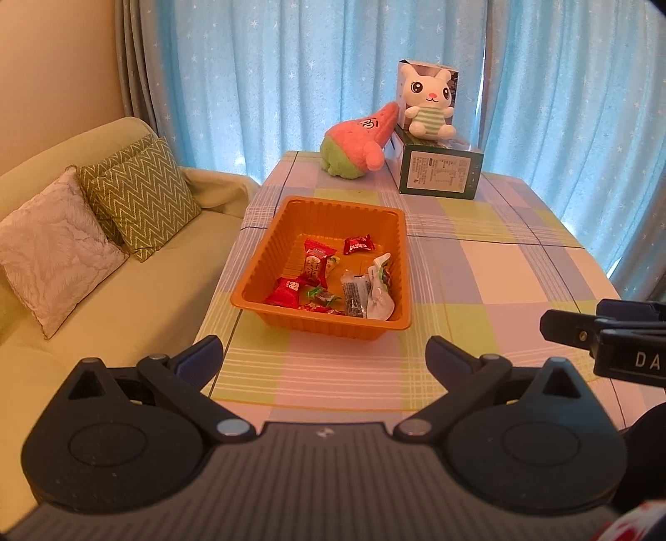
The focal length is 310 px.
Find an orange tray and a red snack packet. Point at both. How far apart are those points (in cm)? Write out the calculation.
Orange tray: at (329, 222), depth ~ 55.9 cm
Red snack packet: at (354, 243), depth ~ 54.0 cm
Difference across the image ~ 5.9 cm
Depth difference = 55.9 - 54.0 = 1.9 cm
Distance = sqrt(difference across the image**2 + depth difference**2) = sqrt(5.9**2 + 1.9**2) = 6.2 cm
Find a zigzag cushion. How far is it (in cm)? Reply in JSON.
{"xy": [146, 196], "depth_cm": 100.5}
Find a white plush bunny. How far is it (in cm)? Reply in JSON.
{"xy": [426, 94], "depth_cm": 60.8}
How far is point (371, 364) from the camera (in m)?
0.373
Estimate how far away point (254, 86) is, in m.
1.049
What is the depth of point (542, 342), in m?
0.386
